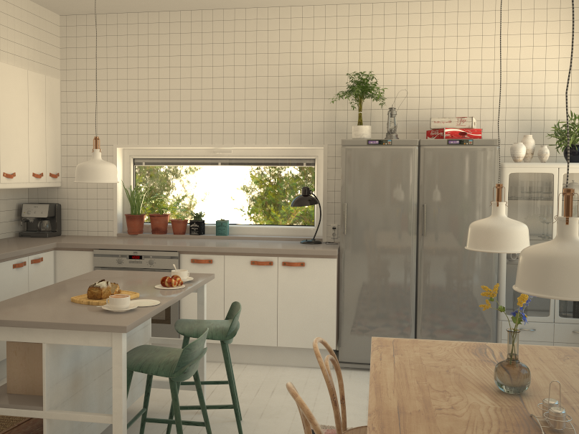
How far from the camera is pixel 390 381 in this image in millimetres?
2289

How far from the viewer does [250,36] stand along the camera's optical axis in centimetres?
535

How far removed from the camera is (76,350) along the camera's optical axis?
118 inches

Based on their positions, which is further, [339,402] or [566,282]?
[339,402]

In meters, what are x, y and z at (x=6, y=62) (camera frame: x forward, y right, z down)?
(4.78, -2.17, -1.19)

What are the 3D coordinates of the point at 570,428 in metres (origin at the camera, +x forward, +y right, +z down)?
(1.86, 0.80, 0.60)

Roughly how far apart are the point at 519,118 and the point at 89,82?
366cm

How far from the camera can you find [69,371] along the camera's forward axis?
2.93m

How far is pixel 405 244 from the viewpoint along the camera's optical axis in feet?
15.7

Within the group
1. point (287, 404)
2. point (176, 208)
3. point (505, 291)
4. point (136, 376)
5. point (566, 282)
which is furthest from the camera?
point (176, 208)

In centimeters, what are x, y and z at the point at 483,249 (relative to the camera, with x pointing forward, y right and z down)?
(227, 68, 11)

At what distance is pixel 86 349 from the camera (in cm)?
310

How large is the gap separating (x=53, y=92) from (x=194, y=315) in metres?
2.33

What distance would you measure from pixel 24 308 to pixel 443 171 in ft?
10.0

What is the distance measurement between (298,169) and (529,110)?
1.92 meters

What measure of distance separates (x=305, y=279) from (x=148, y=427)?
1646 millimetres

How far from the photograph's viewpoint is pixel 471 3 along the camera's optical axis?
5.09 m

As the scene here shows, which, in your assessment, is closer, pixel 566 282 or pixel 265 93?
pixel 566 282

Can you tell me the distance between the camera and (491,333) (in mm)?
4727

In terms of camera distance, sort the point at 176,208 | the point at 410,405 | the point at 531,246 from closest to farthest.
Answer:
the point at 531,246, the point at 410,405, the point at 176,208

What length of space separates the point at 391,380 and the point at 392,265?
2.54 meters

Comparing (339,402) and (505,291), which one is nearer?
(339,402)

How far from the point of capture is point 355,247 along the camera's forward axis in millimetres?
4821
